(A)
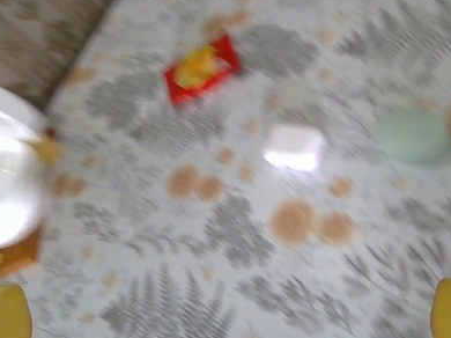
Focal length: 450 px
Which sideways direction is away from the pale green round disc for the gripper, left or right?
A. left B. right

A

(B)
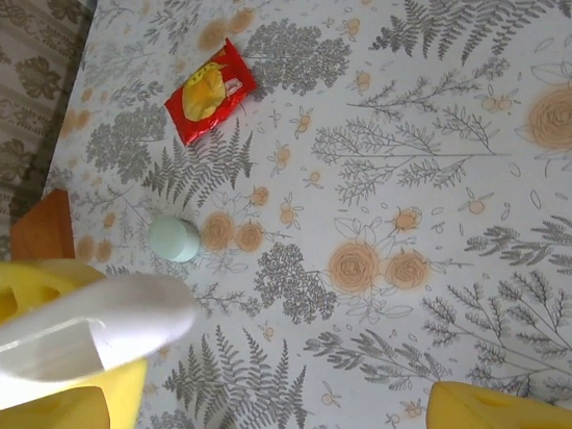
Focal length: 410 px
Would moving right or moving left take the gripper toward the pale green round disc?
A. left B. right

A

